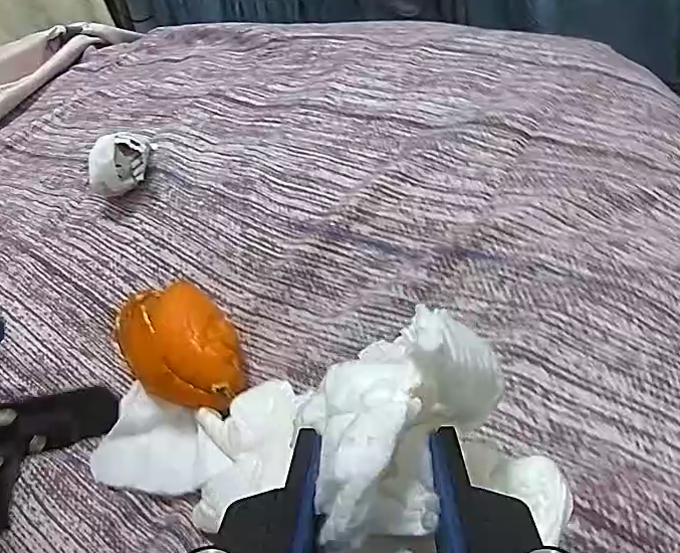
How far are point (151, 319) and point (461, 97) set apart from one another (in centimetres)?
20.0

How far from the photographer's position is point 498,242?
9.44 inches

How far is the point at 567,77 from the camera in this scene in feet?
1.049

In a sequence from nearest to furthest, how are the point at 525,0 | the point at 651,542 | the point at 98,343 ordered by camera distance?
the point at 651,542
the point at 98,343
the point at 525,0

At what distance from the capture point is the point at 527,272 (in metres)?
0.224

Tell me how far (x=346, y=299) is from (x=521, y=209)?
0.084m

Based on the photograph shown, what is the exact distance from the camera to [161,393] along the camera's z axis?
25.9 cm

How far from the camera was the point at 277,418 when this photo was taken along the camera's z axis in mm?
235

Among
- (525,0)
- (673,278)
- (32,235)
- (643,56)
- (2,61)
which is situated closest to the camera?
(673,278)

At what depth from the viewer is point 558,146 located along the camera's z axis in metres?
0.272

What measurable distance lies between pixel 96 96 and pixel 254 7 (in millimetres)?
765

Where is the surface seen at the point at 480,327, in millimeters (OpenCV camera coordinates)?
(50, 18, 217)

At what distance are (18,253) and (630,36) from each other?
907mm

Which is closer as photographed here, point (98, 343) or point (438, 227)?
point (438, 227)

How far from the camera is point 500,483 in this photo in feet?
0.440

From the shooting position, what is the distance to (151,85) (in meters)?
0.497

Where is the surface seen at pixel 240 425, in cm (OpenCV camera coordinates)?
(-4.0, 5.9, 23.8)

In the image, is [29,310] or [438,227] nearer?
[438,227]

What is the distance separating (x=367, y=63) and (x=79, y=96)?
1.106ft

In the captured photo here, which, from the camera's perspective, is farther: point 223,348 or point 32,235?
point 32,235

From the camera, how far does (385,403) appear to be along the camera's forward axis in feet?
0.386

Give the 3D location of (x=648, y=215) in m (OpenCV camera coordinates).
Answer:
(0.127, -0.026, 0.232)

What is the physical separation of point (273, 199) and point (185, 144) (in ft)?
0.310
